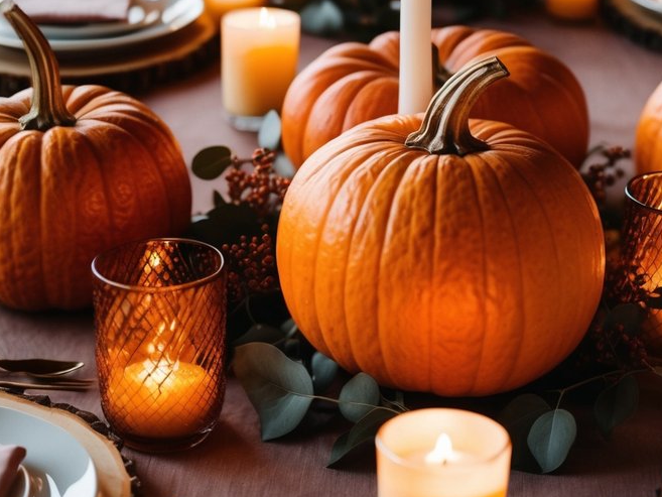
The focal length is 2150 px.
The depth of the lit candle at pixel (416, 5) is 1.4 m.
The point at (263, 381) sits 1.3 m from the camera.
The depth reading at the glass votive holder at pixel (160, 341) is 1.3 m.
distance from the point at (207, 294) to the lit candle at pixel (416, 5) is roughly 0.2 m
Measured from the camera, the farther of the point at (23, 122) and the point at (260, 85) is the point at (260, 85).
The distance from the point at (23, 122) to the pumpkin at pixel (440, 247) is 0.3 m.
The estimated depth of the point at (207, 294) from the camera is 1.3 m.
